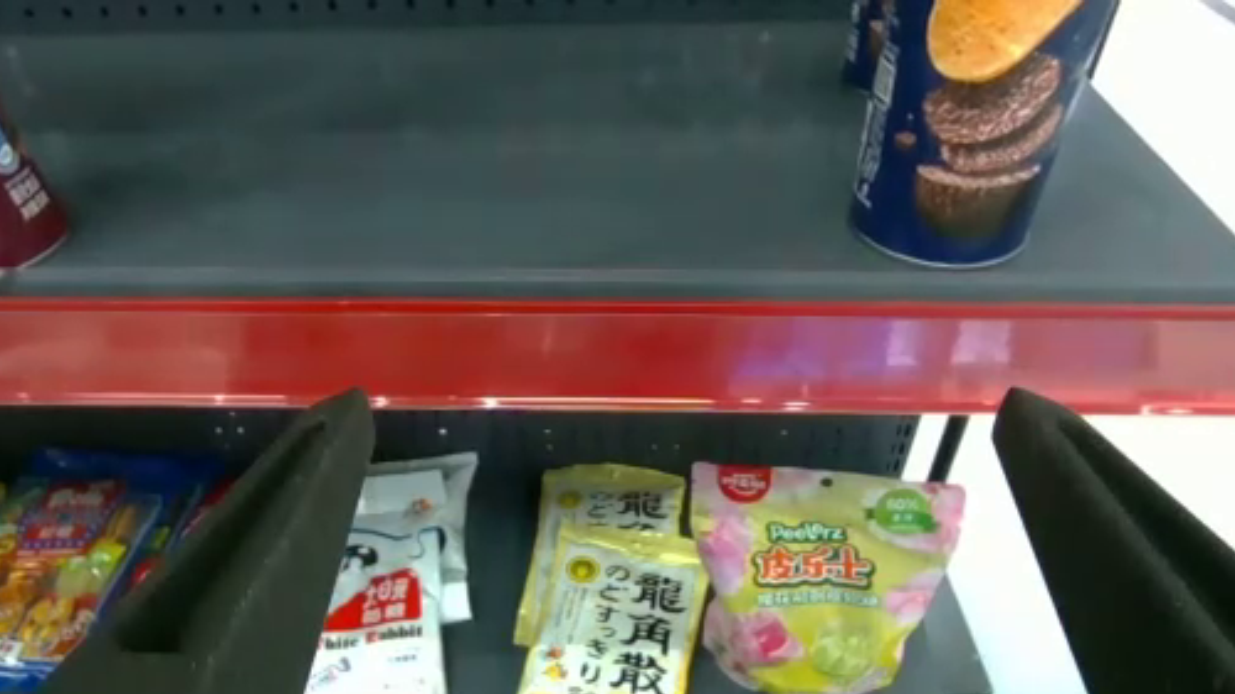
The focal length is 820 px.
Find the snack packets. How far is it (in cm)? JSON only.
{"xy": [621, 628], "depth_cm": 67.3}
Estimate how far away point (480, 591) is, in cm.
72.5
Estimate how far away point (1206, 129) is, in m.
2.446
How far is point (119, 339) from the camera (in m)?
0.296
